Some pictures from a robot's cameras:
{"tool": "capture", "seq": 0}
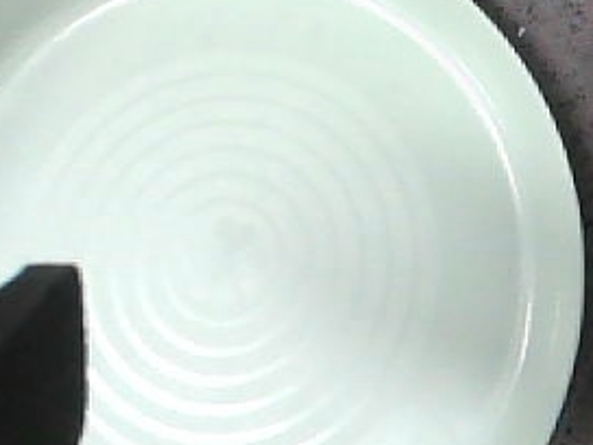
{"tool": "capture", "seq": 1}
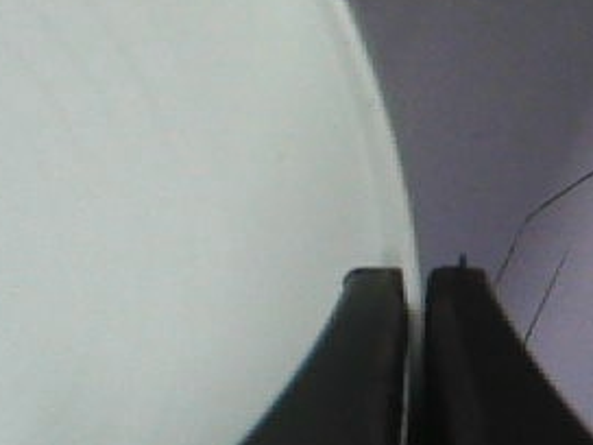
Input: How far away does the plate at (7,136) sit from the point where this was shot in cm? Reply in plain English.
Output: The camera depth at the plate at (7,136) is 17.2 centimeters.
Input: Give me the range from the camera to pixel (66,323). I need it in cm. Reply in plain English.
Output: As far as I can tell, pixel (66,323) is 17.4 centimeters from the camera.
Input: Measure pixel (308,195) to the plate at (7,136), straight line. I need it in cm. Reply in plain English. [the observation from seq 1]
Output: A straight line from pixel (308,195) to the plate at (7,136) would be 4.9 centimeters long.
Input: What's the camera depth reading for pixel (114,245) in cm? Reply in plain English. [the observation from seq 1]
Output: Pixel (114,245) lies at roughly 17.0 centimeters from the camera.
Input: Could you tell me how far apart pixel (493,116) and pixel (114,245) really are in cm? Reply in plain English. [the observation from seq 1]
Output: Between pixel (493,116) and pixel (114,245), the distance is 115.4 centimeters.
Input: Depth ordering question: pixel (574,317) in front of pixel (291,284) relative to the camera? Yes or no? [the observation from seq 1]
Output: no
